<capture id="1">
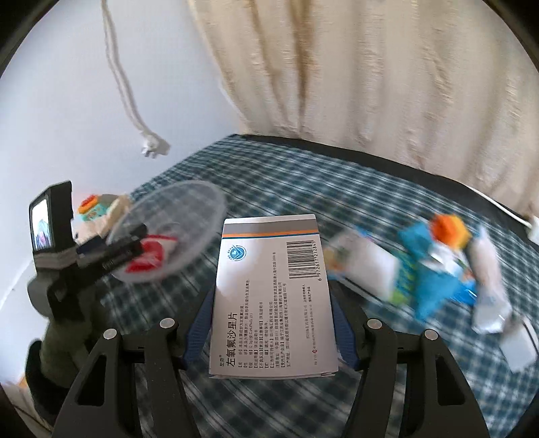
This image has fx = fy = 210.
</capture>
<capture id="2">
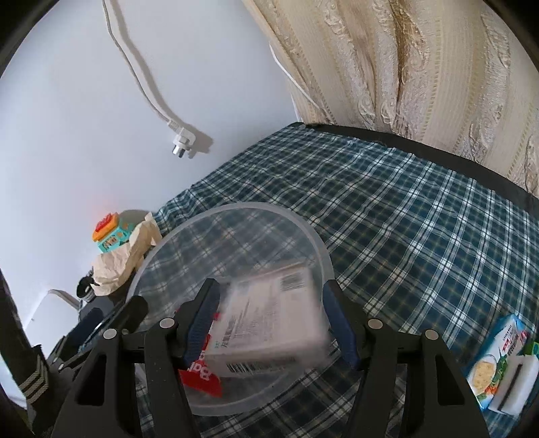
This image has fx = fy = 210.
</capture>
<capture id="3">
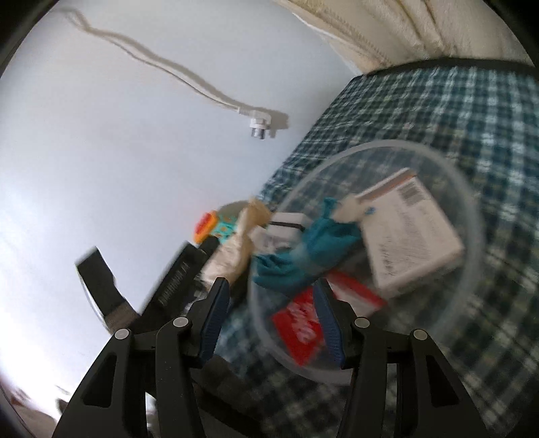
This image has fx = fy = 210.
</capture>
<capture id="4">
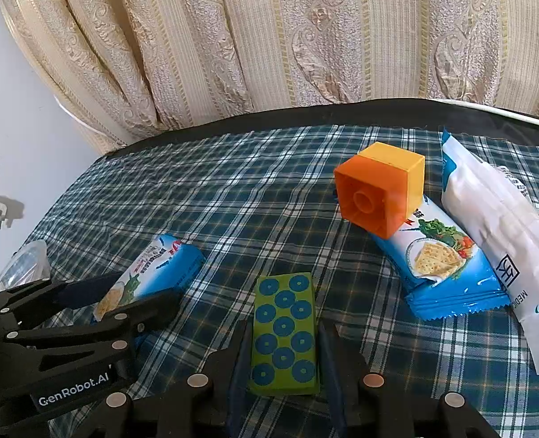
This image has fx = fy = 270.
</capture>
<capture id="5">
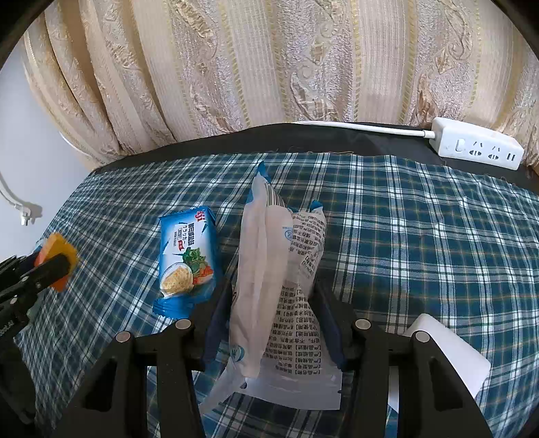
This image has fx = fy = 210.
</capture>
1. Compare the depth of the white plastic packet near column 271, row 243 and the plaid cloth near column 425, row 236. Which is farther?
the plaid cloth
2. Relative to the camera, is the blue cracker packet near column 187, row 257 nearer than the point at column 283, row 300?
no
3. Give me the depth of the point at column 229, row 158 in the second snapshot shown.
~17.6 inches
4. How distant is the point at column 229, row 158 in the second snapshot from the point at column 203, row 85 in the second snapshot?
~7.1 inches
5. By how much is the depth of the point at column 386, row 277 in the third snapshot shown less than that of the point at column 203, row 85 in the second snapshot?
8.7 inches
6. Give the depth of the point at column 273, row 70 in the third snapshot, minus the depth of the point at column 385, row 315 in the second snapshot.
8.0 inches
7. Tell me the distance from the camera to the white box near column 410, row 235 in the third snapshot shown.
~4.5 inches
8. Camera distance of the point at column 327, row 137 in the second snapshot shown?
~14.8 inches
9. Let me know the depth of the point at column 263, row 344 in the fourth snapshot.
~4.4 inches
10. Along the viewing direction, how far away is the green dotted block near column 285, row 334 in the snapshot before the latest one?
~4.4 inches
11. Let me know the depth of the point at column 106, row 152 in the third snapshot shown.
~11.5 inches
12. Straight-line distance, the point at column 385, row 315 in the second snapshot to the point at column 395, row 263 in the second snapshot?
~2.1 inches
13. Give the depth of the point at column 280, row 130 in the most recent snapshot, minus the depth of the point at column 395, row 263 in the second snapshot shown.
4.6 inches
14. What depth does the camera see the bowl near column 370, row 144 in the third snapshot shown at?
~7.5 inches
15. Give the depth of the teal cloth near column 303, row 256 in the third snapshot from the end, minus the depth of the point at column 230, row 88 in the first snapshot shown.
-12.2 inches
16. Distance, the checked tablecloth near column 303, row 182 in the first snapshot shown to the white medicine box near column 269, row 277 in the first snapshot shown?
~11.1 inches
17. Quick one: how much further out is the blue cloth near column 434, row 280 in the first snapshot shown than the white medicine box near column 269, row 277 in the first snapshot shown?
~1.2 inches
